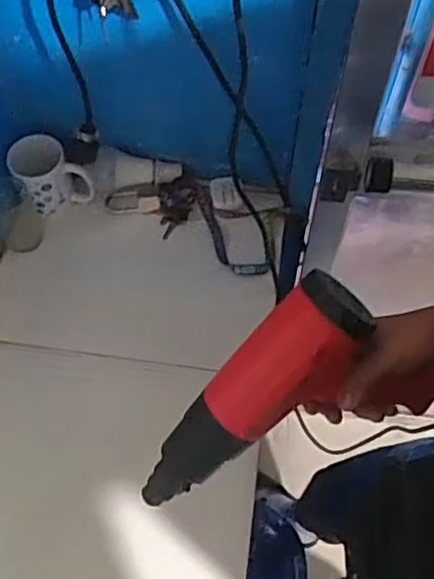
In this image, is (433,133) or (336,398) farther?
(433,133)

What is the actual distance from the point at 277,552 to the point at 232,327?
20.86 inches

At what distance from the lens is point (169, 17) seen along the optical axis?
2.388 feet

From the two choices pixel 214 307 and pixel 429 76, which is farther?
pixel 214 307

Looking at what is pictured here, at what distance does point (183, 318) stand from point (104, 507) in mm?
262

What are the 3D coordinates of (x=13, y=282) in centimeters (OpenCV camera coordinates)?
(-29.3, -1.0, 89.1)

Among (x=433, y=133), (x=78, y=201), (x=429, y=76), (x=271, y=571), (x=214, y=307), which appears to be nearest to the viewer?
(x=429, y=76)

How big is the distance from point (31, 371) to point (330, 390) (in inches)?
16.76

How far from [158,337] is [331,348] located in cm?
37.3

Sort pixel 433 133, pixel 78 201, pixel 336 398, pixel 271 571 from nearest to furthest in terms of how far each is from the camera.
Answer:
pixel 336 398, pixel 433 133, pixel 78 201, pixel 271 571

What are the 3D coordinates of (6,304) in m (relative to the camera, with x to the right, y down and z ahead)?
(-0.299, 0.021, 0.878)

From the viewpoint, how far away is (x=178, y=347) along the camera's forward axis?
829mm

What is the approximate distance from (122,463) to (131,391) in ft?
0.292

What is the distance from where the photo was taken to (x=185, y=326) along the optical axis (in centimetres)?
85.2

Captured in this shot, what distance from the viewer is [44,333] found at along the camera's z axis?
0.841 metres

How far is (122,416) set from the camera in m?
0.789

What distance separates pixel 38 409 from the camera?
782 millimetres

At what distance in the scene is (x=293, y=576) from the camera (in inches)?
44.80

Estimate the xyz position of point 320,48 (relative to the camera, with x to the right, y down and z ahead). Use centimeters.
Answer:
(12.2, -28.5, 74.6)

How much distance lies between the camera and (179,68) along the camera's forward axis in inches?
31.46

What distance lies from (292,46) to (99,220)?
0.385 meters

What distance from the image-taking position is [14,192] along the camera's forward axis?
0.884 m

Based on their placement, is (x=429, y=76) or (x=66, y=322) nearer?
(x=429, y=76)
